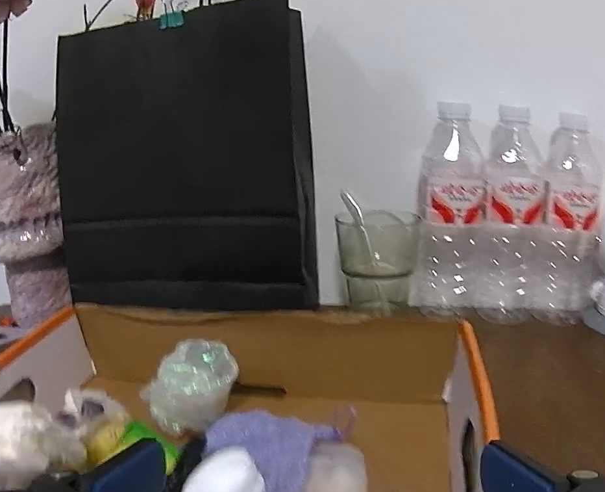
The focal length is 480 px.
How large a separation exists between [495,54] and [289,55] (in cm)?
22.4

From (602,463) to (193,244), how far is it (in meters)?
0.381

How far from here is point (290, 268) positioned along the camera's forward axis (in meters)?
0.424

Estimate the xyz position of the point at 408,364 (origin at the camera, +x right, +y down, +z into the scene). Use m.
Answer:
(0.076, 0.084, 0.333)

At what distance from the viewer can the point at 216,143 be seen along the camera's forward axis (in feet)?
1.352

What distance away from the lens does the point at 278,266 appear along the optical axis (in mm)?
426

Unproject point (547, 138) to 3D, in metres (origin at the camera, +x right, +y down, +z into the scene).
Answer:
(0.254, -0.122, 0.456)

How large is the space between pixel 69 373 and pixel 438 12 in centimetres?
48.8

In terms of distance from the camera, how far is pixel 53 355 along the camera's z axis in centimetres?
34.9

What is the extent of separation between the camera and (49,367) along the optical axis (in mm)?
342

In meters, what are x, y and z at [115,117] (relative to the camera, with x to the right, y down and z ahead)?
(-0.176, -0.126, 0.425)

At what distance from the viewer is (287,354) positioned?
1.144 ft

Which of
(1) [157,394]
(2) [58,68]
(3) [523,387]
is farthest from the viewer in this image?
(2) [58,68]

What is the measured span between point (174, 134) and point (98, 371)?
22.2 cm

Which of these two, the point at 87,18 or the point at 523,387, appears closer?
the point at 523,387

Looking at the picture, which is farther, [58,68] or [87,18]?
[87,18]

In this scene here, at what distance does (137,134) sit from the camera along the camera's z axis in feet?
1.397

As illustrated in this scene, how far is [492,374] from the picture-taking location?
0.376 m

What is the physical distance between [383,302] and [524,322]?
0.515ft

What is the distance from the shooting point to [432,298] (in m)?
0.487

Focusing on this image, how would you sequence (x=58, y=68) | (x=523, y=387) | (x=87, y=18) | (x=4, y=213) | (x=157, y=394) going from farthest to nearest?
(x=87, y=18), (x=4, y=213), (x=58, y=68), (x=523, y=387), (x=157, y=394)

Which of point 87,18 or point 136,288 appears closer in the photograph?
point 136,288

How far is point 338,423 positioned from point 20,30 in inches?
24.46
